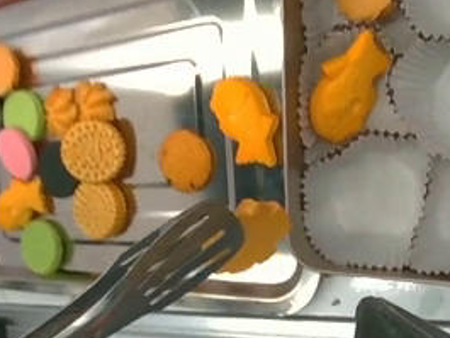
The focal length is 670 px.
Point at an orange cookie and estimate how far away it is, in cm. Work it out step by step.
Position in the image: (92, 148)
Endpoints: (61, 152), (126, 152)
Size in the image = 126 - 61 = 65 px
Real size ~ 4.8 cm
Distance from the camera = focal length * real size / size in the image = 670 * 4.8 / 65 = 49.5 cm
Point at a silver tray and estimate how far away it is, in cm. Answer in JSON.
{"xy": [160, 12], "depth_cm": 46.7}
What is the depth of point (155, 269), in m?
0.297
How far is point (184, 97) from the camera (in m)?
0.466
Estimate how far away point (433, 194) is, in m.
0.355
